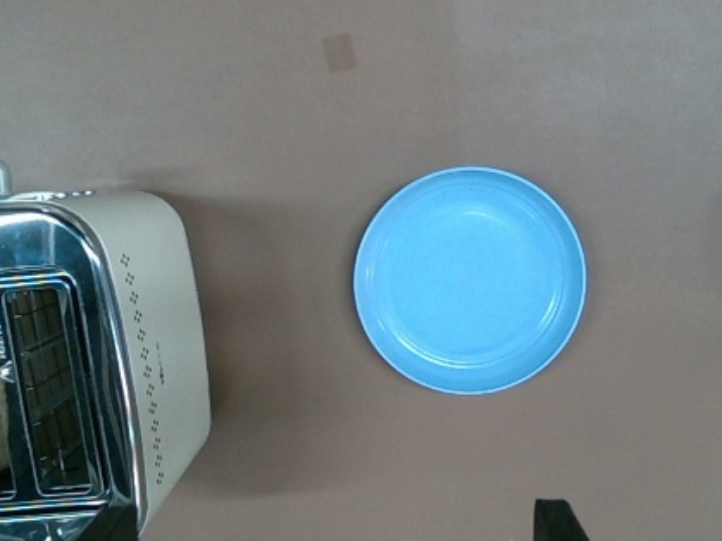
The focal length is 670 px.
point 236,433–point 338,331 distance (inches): 5
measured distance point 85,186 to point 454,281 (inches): 13
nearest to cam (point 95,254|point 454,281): point 95,254
